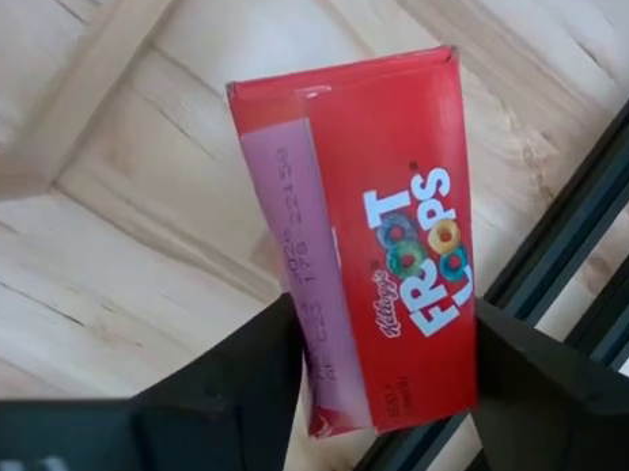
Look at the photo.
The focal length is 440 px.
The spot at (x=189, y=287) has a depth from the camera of 20.9 centimetres.
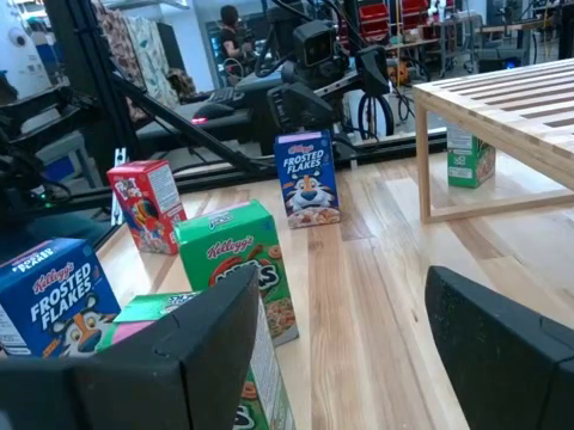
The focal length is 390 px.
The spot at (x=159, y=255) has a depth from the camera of 56.0 centimetres.
